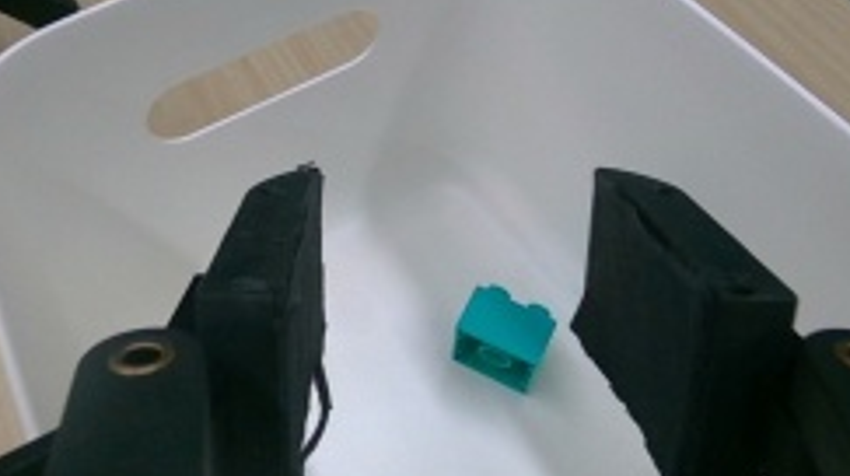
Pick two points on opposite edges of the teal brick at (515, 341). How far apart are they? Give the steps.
Real size: about 3.1 cm
Edges: (464, 316), (545, 356)
Size in the image = sqrt((545 - 464)^2 + (356 - 316)^2) = 90 px
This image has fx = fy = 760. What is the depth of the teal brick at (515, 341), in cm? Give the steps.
Depth = focal length * real size / size in the image = 760 * 3.1 / 90 = 26.2 cm
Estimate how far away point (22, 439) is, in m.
0.28
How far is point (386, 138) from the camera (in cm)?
31.2
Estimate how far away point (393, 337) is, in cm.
30.0
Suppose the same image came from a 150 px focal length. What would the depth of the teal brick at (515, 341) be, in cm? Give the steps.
Depth = focal length * real size / size in the image = 150 * 3.1 / 90 = 5.2 cm
